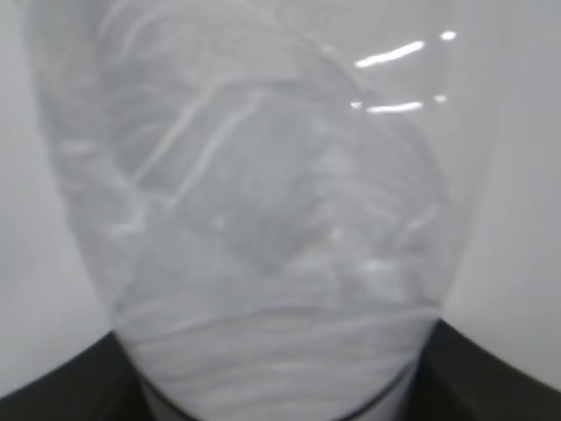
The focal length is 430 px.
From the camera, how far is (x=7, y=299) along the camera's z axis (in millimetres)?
260

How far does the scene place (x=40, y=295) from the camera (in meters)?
0.270

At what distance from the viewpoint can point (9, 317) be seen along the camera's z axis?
254 millimetres

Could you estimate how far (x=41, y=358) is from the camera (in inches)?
9.79

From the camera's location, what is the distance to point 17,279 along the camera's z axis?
0.270m

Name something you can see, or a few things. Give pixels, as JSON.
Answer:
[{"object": "water bottle", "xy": [263, 202]}]
